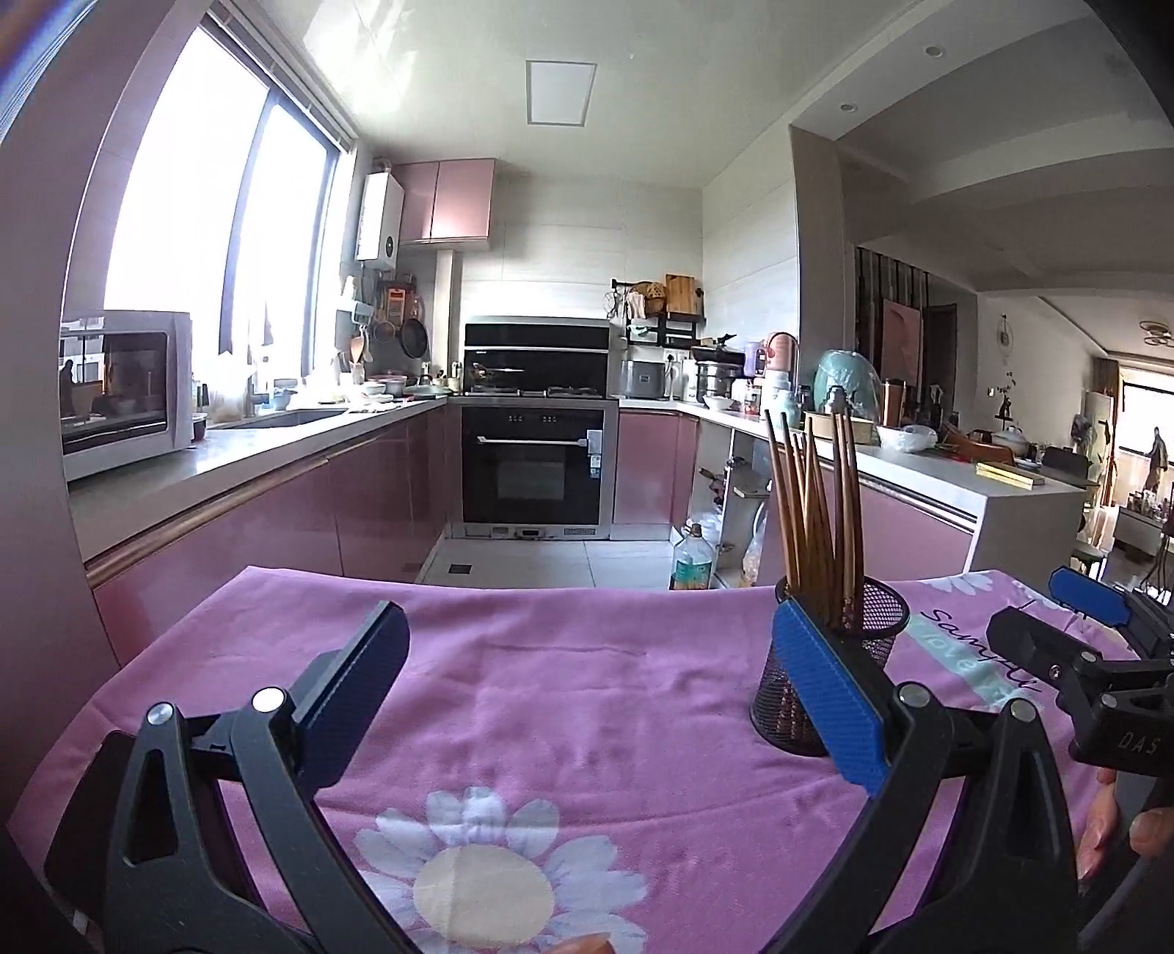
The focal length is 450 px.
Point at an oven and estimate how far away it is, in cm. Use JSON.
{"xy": [536, 459], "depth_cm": 241.3}
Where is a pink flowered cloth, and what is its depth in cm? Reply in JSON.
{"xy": [560, 770], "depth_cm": 23.2}
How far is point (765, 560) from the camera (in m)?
1.515
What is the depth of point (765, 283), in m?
1.970
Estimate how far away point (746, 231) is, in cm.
210.5
